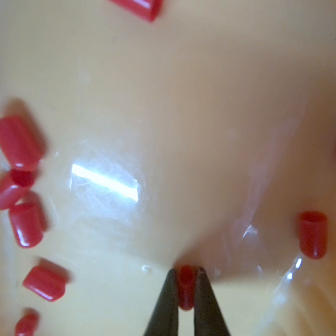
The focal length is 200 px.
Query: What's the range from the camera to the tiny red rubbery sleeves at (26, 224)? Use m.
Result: 0.087
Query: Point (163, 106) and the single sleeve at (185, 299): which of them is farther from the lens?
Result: single sleeve at (185, 299)
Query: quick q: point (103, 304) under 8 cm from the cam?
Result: No.
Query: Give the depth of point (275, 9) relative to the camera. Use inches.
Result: 2.1
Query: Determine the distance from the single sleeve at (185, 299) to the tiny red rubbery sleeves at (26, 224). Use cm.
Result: 7.2
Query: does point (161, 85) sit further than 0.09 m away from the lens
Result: No.
